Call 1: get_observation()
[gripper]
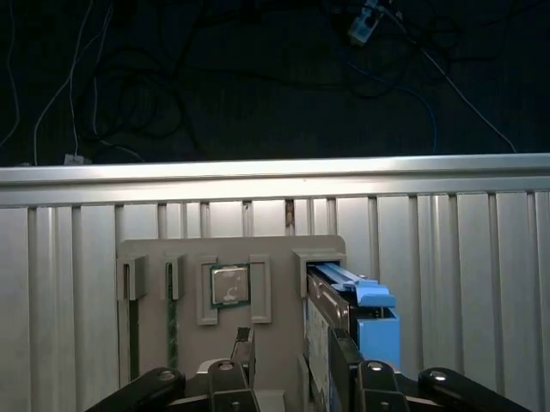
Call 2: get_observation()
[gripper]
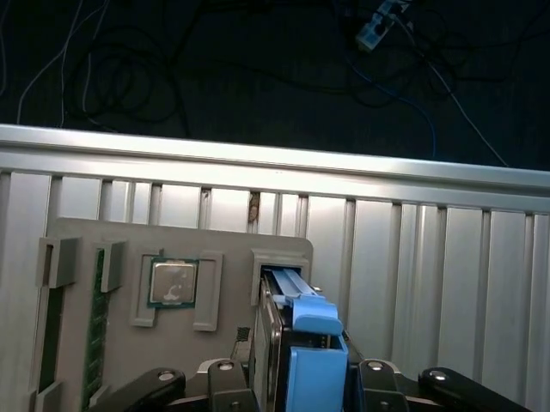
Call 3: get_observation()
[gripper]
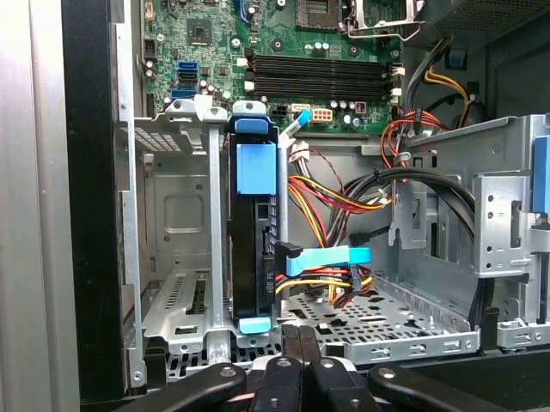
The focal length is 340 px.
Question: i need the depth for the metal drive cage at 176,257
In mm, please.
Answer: 323

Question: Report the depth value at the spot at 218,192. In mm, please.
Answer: 179

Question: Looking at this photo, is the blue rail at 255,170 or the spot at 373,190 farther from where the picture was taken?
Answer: spot at 373,190

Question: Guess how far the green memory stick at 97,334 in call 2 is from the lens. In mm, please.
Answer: 248

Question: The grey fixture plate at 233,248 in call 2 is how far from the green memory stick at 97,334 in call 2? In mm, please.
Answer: 117

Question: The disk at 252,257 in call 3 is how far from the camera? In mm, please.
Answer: 184

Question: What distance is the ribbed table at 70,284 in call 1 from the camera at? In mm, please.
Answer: 313

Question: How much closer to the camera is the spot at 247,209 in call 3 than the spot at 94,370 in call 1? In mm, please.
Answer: 129

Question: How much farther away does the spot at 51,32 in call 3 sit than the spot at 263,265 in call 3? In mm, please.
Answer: 114

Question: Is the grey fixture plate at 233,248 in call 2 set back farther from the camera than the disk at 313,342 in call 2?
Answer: Yes

